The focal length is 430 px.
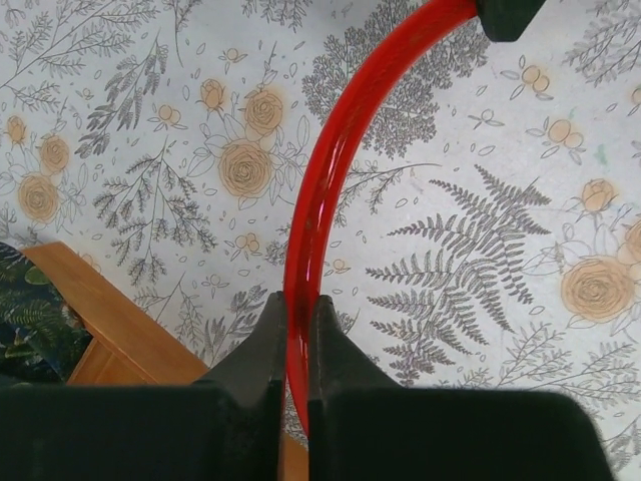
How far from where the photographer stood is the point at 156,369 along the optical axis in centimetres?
29.6

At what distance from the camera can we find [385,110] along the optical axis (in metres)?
0.273

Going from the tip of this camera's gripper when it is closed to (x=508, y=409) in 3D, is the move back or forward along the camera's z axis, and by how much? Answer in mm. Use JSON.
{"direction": "back", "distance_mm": 115}

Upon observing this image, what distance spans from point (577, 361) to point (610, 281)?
55 millimetres

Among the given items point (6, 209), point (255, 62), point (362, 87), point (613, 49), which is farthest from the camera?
point (6, 209)

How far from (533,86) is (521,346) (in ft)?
0.526

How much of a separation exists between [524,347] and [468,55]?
18.5cm

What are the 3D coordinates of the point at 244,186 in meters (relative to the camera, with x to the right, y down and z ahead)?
(-0.053, -0.038, 0.301)

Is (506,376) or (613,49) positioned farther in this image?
(506,376)

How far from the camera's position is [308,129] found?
28.5cm

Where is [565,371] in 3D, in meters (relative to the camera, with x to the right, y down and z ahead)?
(0.157, 0.084, 0.277)

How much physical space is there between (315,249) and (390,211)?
158 mm

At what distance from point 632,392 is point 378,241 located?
18.4 cm

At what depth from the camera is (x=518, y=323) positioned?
278 millimetres

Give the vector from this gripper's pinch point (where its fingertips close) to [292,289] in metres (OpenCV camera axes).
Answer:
(-0.002, -0.005, -0.015)

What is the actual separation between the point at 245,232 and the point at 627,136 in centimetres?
24.1

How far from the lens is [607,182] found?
25.4cm

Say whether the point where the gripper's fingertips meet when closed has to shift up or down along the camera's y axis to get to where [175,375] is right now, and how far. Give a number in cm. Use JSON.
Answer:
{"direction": "down", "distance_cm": 7.6}

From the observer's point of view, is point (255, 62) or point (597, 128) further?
point (255, 62)

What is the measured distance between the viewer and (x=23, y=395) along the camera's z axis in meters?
0.033

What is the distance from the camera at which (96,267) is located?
0.339 m

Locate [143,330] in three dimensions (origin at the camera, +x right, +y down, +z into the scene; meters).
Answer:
(-0.134, 0.068, 0.320)

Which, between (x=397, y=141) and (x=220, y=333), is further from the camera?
(x=220, y=333)

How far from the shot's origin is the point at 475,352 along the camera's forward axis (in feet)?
0.942

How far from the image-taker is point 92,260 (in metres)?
0.338

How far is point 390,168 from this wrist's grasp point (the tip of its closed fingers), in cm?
15.5

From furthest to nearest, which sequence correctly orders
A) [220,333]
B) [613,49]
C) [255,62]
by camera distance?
[220,333] > [255,62] > [613,49]
